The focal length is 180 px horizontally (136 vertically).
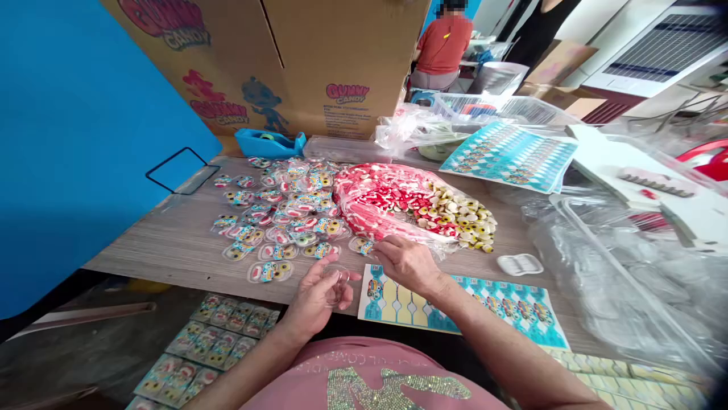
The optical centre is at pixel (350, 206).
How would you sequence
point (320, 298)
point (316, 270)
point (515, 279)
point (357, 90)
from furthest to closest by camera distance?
1. point (357, 90)
2. point (515, 279)
3. point (316, 270)
4. point (320, 298)

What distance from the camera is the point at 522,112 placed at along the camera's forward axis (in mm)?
779

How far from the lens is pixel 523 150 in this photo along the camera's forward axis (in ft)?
1.50

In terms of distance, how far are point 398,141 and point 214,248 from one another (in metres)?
0.57

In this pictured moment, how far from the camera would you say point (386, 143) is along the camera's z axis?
19.63 inches

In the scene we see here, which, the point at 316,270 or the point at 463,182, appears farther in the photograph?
the point at 463,182

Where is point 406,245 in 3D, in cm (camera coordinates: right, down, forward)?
(8.5, 8.0, 27.5)

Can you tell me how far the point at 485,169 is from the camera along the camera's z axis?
428 mm

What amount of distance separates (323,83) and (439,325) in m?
0.69

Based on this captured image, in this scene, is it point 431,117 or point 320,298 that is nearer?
point 320,298

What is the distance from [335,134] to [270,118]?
0.682 feet

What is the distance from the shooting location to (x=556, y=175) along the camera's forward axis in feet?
1.29

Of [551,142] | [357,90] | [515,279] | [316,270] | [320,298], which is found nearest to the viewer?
[320,298]

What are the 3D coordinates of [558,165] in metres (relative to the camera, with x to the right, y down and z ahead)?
(0.491, -0.130, 0.426)

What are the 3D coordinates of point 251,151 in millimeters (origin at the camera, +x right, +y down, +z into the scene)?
(-311, -228, 559)

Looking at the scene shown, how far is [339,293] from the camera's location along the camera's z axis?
298mm

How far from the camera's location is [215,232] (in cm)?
40.0

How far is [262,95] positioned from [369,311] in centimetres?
70.5

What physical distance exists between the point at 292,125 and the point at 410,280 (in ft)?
2.08

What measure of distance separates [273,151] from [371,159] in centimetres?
30.6

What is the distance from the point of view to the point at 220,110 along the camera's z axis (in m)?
0.55

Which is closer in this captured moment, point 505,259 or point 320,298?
point 320,298

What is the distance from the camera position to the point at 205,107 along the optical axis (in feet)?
1.80
